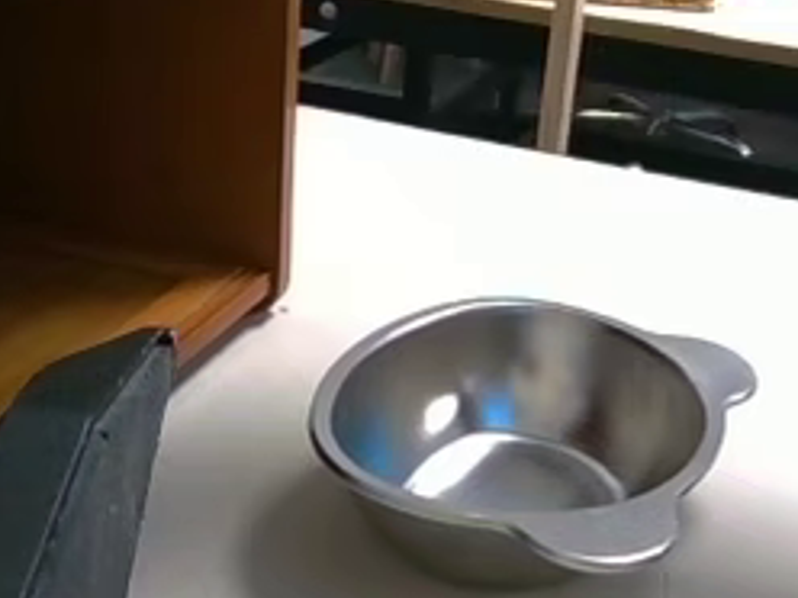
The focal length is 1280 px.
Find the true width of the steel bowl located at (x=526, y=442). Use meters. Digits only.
0.114
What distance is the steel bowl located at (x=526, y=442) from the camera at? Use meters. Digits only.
0.437
